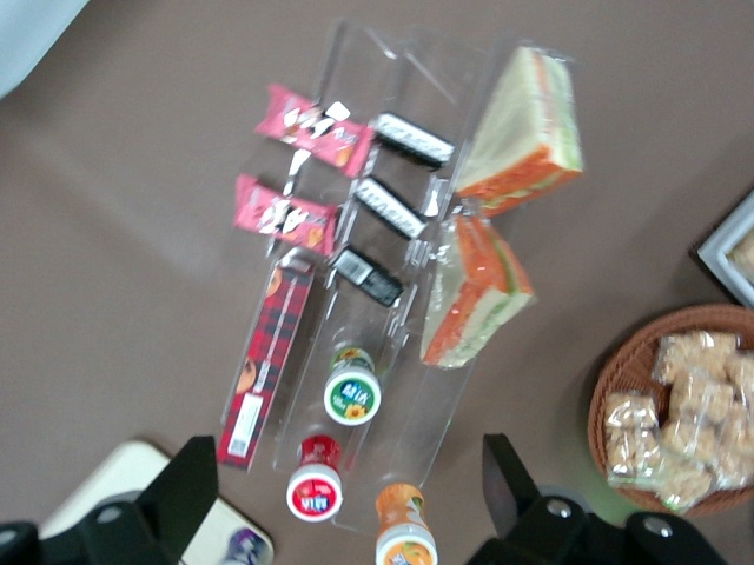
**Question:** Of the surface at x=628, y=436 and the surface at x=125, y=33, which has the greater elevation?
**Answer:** surface at x=628, y=436

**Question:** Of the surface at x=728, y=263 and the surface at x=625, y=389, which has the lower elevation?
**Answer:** surface at x=625, y=389

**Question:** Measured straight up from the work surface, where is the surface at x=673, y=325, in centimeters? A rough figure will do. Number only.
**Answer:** 6

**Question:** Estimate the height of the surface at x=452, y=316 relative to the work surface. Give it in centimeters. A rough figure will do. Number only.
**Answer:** 21

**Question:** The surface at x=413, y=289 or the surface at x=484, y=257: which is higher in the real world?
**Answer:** surface at x=484, y=257

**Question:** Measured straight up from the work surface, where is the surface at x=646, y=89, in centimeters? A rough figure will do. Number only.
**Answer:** 0

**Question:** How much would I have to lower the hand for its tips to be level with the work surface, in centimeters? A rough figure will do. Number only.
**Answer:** 44

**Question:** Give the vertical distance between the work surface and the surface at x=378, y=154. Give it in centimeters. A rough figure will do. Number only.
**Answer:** 2

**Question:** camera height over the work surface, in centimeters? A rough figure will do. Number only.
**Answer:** 58

